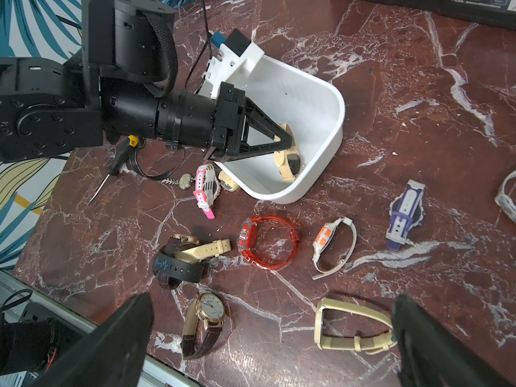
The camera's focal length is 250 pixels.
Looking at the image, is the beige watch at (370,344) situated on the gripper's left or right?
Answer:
Right
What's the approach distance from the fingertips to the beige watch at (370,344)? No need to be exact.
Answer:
9 cm
